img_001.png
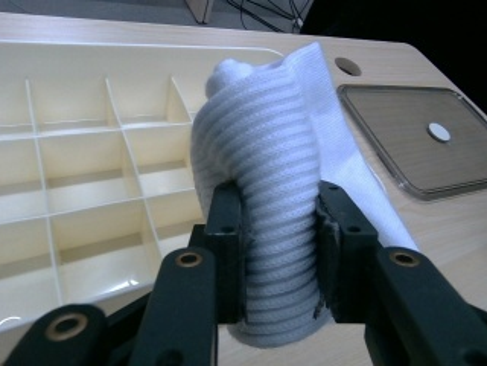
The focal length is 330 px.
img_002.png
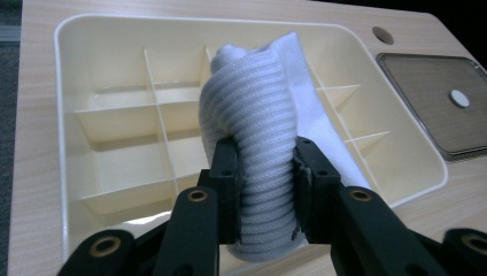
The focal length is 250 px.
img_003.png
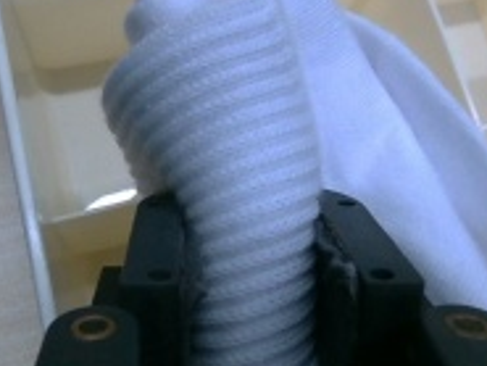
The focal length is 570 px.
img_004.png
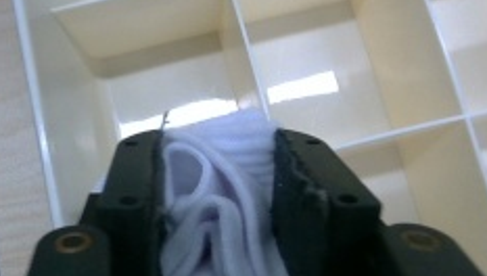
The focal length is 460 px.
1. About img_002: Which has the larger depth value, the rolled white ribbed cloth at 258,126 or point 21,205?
point 21,205
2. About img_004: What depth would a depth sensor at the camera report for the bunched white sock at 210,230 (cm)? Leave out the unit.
9.3
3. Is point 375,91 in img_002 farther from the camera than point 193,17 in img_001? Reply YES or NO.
NO
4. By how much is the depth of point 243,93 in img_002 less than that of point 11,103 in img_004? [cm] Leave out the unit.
8.7
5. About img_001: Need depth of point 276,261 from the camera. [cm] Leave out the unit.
8.9
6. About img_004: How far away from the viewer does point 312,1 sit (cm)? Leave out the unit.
18.9
